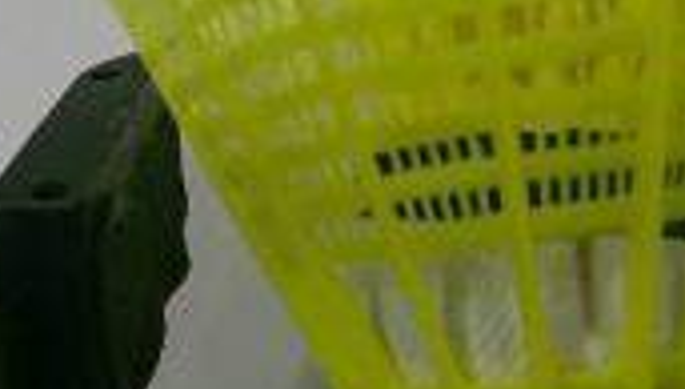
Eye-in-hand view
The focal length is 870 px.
### How far off is the white cork at 486,322 from whoever took this picture, in millimeters?
68

### So how far away from us is the point at 14,90 in this picture, in millimeters?
161

### What is the distance between the camera and the point at 642,74, in millimeters?
61

### From the viewpoint of this shot, is the point at 134,158 under 41 millimetres away?
no

### What's the depth to the point at 346,222, in millimeters?
68

